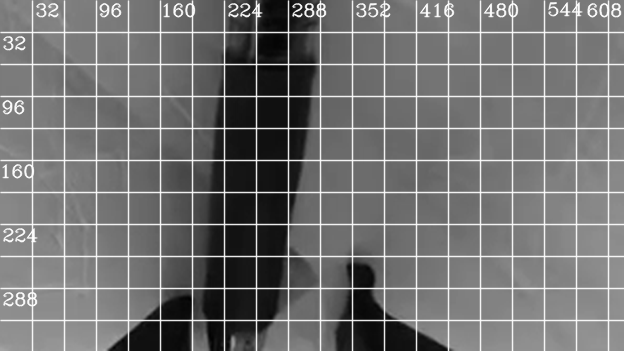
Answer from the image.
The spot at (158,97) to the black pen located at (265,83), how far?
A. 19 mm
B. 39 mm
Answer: A
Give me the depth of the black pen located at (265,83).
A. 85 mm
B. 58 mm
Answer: A
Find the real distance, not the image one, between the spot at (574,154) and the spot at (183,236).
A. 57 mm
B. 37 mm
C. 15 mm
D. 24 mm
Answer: A
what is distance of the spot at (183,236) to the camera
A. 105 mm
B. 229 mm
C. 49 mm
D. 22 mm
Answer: A
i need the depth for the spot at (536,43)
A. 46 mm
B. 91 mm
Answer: B
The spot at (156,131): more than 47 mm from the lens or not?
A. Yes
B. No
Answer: A
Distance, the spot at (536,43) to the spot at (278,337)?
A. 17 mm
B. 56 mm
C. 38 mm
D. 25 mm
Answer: B
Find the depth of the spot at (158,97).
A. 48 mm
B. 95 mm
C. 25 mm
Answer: B
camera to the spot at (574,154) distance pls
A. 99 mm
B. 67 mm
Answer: A
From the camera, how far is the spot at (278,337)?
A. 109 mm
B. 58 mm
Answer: A
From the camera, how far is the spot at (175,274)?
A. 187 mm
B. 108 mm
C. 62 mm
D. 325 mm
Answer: B
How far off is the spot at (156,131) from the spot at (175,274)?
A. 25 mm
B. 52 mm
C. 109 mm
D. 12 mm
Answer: A
